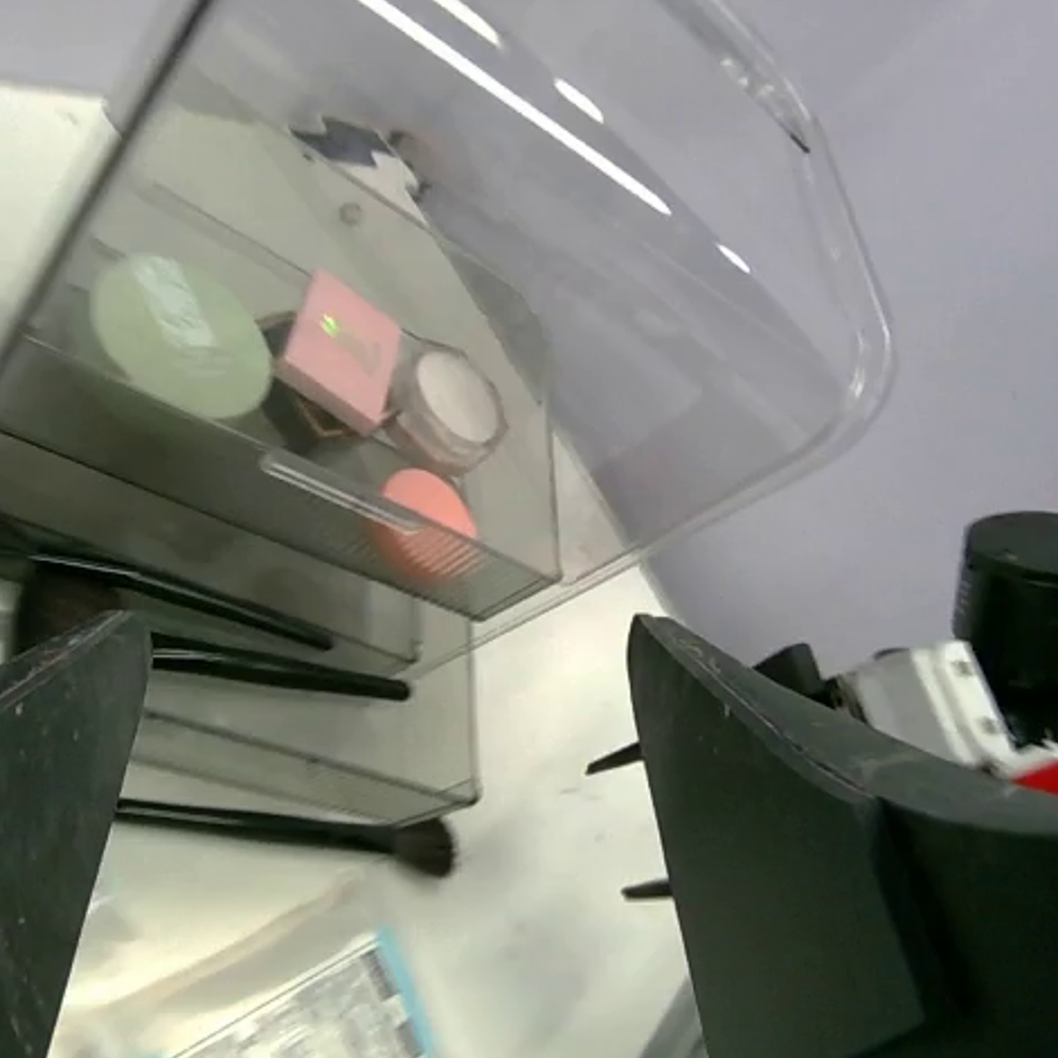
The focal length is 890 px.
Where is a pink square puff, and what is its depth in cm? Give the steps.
Position in the image: (338, 356)
Edge pixels: (295, 321), (390, 384)
Apparent size = √((390 − 295)² + (384 − 321)²) = 114 px
Actual size ≈ 5.2 cm
Distance = focal length × actual size / apparent size = 890 × 5.2 / 114 = 40.6 cm
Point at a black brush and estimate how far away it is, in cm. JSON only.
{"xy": [424, 847], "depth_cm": 46.9}
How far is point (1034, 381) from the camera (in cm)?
61.8
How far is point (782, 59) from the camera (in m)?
0.655
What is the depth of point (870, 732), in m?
0.093
